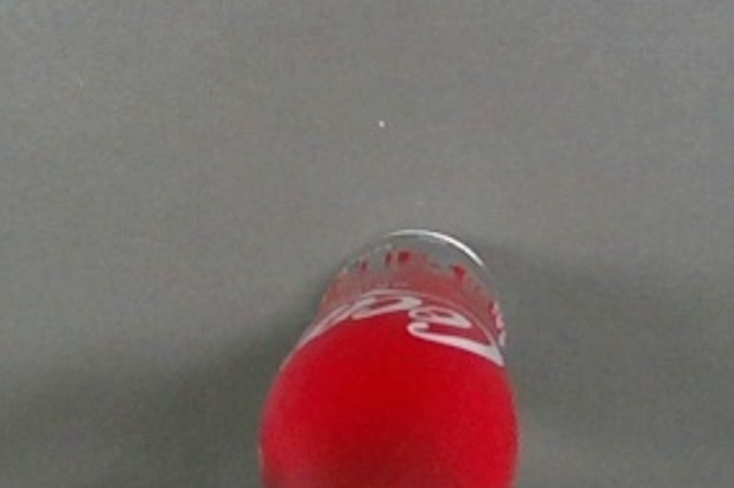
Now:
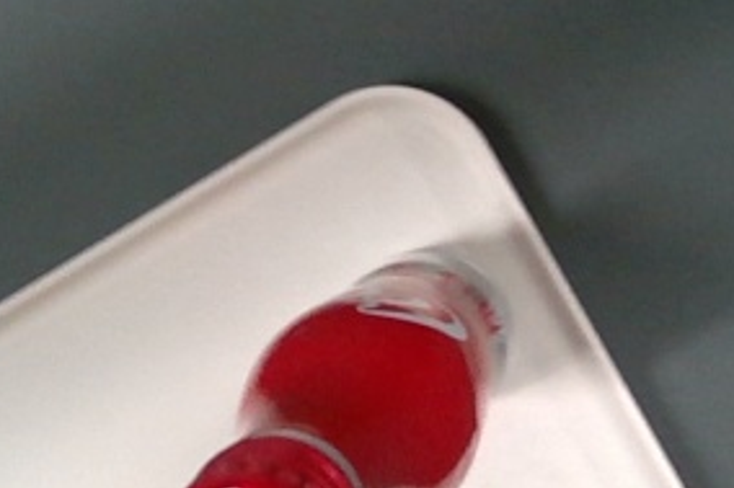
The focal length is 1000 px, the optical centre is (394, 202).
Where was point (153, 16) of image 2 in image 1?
out of view
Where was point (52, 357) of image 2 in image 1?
out of view
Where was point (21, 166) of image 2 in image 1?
out of view
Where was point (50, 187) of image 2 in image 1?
out of view
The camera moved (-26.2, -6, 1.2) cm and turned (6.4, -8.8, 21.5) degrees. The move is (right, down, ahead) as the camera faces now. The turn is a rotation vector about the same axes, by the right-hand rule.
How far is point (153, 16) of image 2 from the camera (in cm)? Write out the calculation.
In image 1: out of view, so can't triangulate
Depth ≈ 33.3 cm
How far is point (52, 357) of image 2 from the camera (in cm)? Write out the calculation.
In image 1: out of view, so can't triangulate
Depth ≈ 34.2 cm
